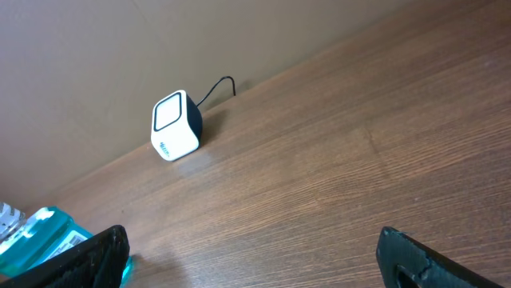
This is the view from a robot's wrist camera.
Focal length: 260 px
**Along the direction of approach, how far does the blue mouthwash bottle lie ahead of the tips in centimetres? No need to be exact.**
14

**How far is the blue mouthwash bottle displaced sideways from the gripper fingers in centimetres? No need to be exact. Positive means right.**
-24

